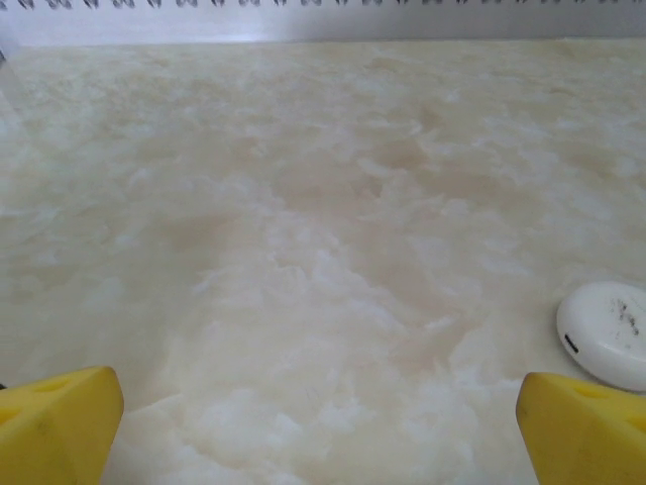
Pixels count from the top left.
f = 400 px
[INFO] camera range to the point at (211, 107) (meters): 0.322
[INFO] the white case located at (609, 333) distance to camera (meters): 0.163
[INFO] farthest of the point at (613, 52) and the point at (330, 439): point at (613, 52)
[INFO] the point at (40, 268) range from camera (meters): 0.211
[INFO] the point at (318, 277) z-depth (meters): 0.208
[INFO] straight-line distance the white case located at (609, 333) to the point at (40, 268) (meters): 0.275
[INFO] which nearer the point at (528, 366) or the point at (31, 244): point at (528, 366)
